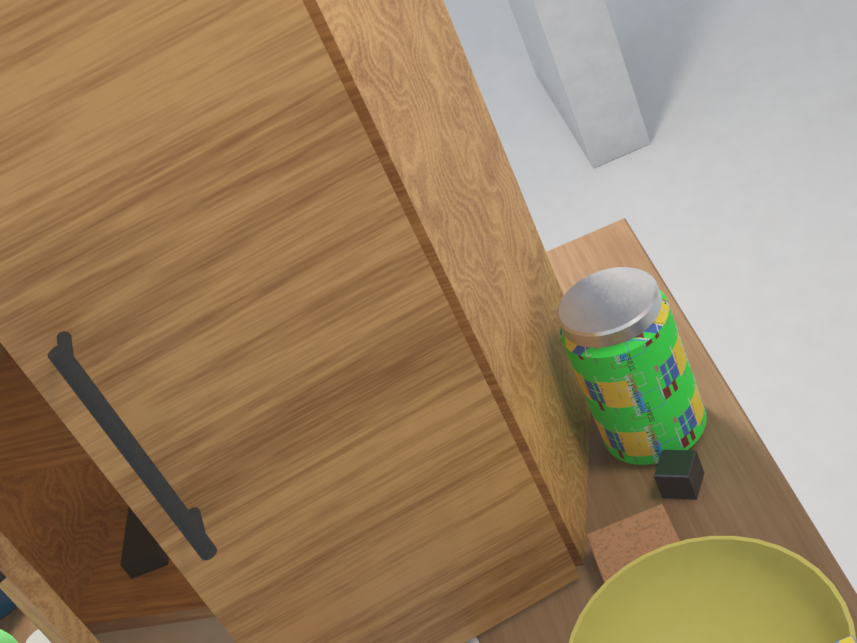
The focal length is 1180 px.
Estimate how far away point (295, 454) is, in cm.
72.9
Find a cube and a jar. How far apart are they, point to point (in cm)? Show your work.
Cube: at (679, 474), depth ≈ 86.9 cm
Jar: at (631, 364), depth ≈ 85.6 cm
Offset across the image ≈ 9.0 cm
Depth offset = 86.9 − 85.6 = 1.3 cm
Total distance = √(offset across the image² + depth offset²) = √(9.0² + 1.3²) = 9.1 cm
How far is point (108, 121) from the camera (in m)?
0.596
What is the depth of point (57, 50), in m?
0.572
